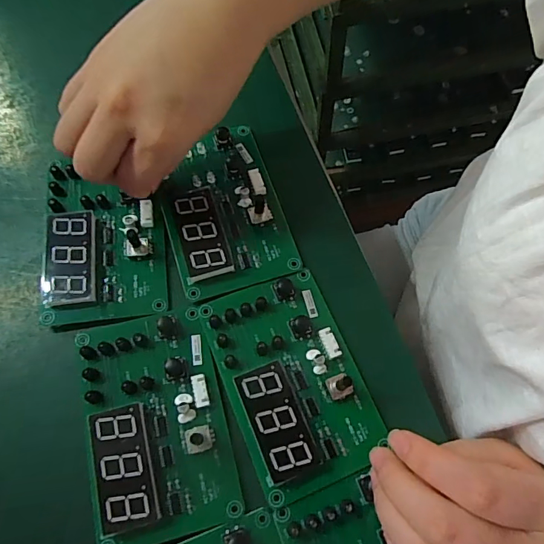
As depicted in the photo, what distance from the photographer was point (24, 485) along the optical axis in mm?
641

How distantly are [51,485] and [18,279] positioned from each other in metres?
0.509

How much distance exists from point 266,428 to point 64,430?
60.3cm

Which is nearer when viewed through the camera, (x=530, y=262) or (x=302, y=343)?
(x=530, y=262)

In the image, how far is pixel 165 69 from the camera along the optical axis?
0.218m

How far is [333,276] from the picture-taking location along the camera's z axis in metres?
0.320

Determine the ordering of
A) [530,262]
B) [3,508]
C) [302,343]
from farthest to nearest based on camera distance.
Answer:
[3,508], [302,343], [530,262]

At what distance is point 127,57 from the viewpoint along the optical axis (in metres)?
0.221

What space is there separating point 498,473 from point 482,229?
112 millimetres

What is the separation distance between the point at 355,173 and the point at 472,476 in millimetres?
739

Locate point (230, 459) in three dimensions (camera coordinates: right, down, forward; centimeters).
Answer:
(-2.3, 10.4, 24.5)

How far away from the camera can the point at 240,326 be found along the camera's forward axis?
0.886 feet

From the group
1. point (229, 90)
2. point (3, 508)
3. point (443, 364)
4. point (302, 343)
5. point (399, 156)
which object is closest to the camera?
point (229, 90)

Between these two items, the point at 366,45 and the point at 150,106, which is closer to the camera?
the point at 150,106

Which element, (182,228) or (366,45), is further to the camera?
(366,45)

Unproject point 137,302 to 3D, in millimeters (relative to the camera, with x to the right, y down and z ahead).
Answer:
(-84, 19, 274)

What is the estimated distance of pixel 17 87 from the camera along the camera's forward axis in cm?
34.1

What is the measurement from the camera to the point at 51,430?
707 mm

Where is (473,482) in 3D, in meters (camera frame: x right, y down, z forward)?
(0.080, 0.084, 0.176)

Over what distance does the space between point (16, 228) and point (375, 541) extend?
0.960 ft

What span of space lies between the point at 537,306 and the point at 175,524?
20.8cm

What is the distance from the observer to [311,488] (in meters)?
0.238

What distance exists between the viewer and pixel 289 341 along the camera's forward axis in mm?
266
